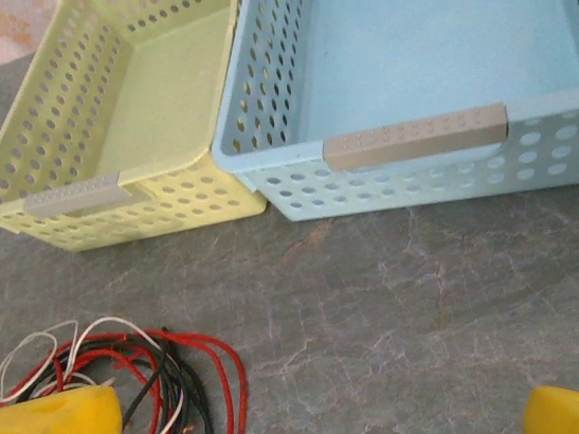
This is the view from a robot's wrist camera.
The grey strip at pixel (414, 137) lies, in relation to the yellow basket at pixel (179, 192), on the right side of it in the image.
To get to the spot where the grey strip at pixel (414, 137) is, the blue basket at pixel (571, 159) should go, by the camera's axes, 83 mm left, 4 mm up and 26 mm back.
In terms of distance from the viewer, the grey strip at pixel (414, 137) is, compared with the yellow basket at pixel (179, 192), closer.
